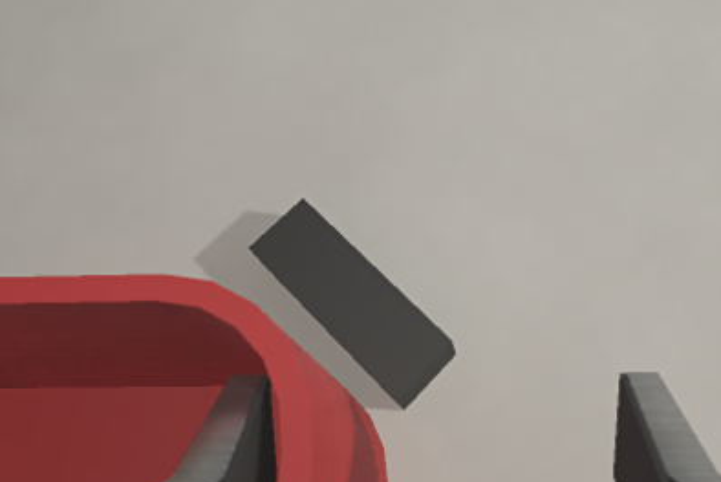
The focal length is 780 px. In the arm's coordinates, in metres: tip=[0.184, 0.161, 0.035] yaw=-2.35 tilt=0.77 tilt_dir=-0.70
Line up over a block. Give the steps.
Block: at (355, 303)
Where the gripper would land if lowered vertically: (466, 462)
Gap right in the picture ≈ -0.028 m
Gap up in the picture ≈ 0.038 m
Picture right, in the arm's axes = (cos(yaw), sin(yaw)) = (cos(-2.35), sin(-2.35)) = (-0.703, -0.711)
Picture up, in the arm's axes = (-sin(yaw), cos(yaw)) = (0.711, -0.703)
Move = gap right * picture right + gap up * picture up = -0.028 * (-0.703, -0.711) + 0.038 * (0.711, -0.703) = (0.047, -0.007) m
Target = tip + move = (0.184, 0.161) + (0.047, -0.007) = (0.231, 0.154) m
Distance to move = sqrt(0.047^2 + (-0.007)^2) = 0.048 m
Lined up before moving (within 0.02 m)? 0.048 >= 0.02, so no
